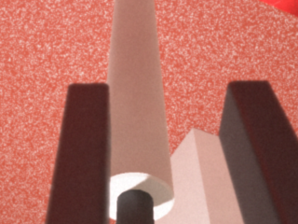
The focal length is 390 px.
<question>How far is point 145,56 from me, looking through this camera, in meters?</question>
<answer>Point 145,56 appears at a camera distance of 0.611 meters.</answer>
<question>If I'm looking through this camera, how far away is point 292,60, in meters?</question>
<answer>Measured from the camera, point 292,60 is 1.154 meters away.</answer>
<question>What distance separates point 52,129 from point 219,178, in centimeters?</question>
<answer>The distance of point 52,129 from point 219,178 is about 55.7 centimeters.</answer>
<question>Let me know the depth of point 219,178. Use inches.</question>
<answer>The depth of point 219,178 is 46.4 inches.</answer>
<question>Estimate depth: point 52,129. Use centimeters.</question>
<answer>From the viewpoint of this photo, point 52,129 is 129.9 centimeters away.</answer>
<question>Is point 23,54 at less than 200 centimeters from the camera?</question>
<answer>yep</answer>
